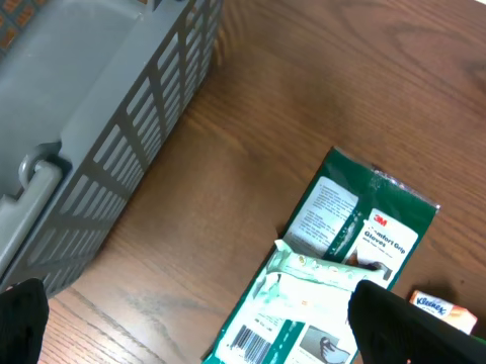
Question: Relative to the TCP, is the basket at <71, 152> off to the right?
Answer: No.

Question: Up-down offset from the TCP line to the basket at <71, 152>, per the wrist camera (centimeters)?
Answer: 2.3 cm up.

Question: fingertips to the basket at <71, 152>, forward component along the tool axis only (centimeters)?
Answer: Roughly 5.7 cm.

